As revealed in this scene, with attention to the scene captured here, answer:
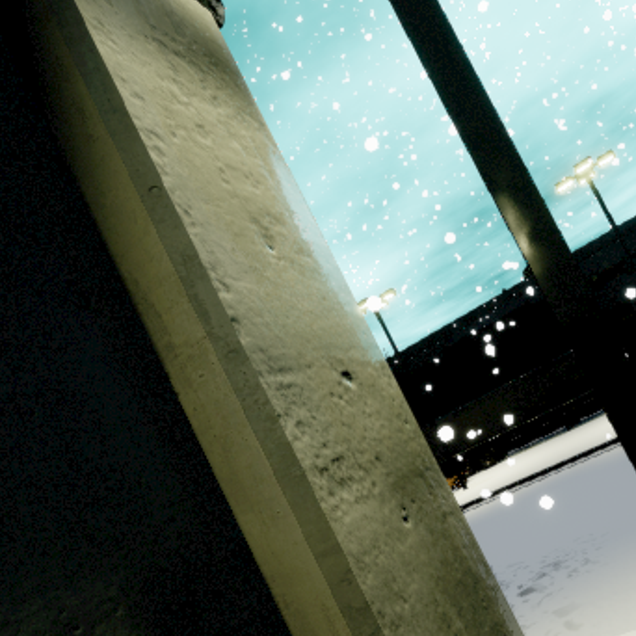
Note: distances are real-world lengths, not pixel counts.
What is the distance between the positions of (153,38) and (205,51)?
36cm

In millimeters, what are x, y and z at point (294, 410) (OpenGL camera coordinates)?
(-59, -250, -1568)

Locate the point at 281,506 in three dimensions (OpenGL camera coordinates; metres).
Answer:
(-0.09, -0.46, -1.41)

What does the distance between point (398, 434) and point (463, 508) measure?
70.4 ft

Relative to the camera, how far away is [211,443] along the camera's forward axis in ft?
4.97

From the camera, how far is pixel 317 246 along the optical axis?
2.34 metres

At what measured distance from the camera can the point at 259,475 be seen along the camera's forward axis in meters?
1.45

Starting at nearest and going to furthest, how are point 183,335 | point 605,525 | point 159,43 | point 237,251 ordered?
point 183,335 < point 237,251 < point 159,43 < point 605,525

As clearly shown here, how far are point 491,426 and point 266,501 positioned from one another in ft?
114

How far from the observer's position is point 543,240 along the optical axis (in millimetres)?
2529

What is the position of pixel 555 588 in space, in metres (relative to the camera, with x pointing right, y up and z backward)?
(3.91, -4.46, -8.89)

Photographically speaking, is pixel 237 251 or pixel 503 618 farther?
pixel 503 618

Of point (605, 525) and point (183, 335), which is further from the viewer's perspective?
point (605, 525)

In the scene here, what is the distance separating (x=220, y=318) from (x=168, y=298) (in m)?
0.14

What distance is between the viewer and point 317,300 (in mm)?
2072

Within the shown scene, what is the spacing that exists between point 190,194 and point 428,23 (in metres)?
1.65

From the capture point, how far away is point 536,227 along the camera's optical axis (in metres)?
2.55

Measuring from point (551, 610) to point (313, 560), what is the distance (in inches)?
333

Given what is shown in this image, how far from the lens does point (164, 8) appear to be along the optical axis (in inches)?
91.4

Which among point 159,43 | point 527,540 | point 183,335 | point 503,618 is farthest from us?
point 527,540

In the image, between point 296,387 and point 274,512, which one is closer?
point 274,512

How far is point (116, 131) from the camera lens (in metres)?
1.69

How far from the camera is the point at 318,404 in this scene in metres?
1.69
